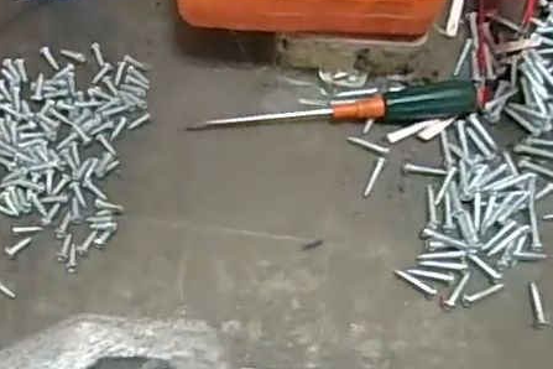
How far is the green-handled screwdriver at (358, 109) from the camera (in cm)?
35.3
